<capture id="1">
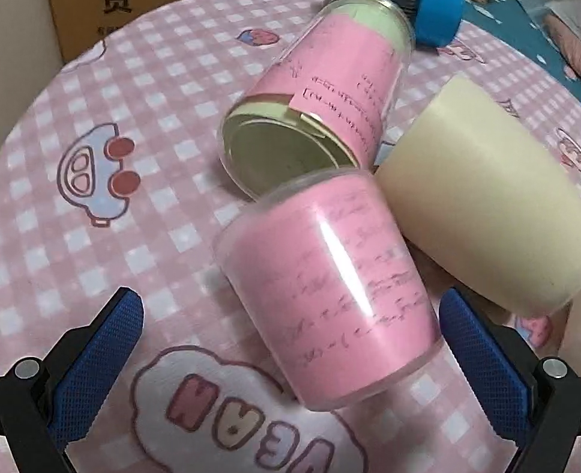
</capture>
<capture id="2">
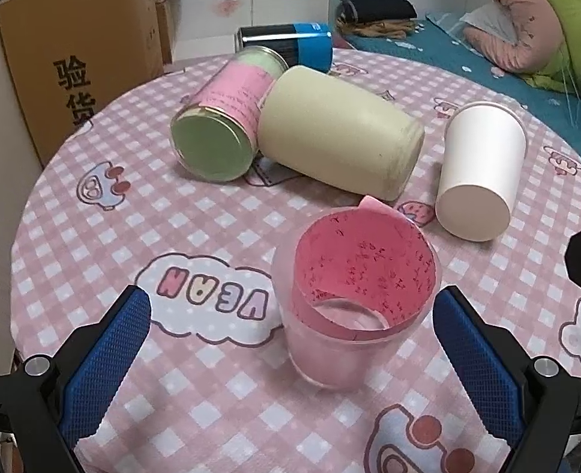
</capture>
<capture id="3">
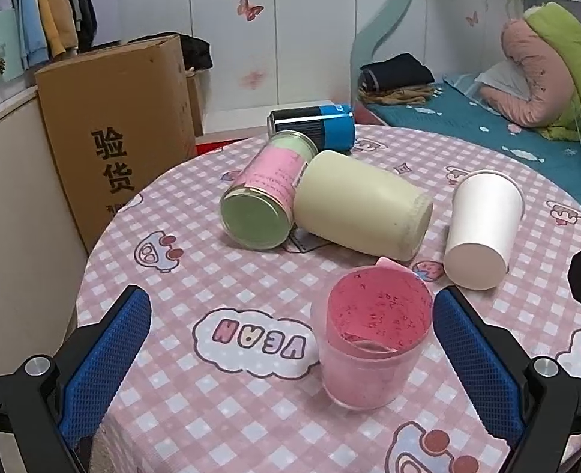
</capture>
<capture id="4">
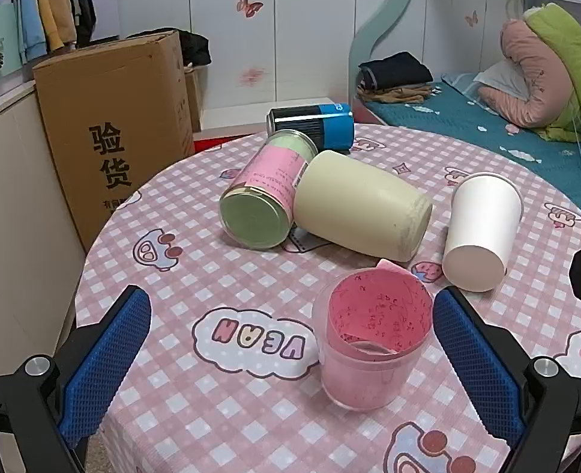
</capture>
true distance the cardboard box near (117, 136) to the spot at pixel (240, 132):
0.576 m.
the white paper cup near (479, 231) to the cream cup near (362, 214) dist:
0.095 m.
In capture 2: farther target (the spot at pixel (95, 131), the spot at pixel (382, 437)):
The spot at pixel (95, 131).
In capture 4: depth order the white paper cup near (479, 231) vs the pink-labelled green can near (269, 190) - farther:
The pink-labelled green can.
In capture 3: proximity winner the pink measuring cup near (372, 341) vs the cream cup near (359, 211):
The pink measuring cup.
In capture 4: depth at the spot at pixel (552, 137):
1.193 m.
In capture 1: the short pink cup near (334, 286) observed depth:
0.106 m.
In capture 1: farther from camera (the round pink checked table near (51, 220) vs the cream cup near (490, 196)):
The round pink checked table.
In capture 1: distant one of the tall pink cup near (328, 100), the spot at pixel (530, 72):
The spot at pixel (530, 72).
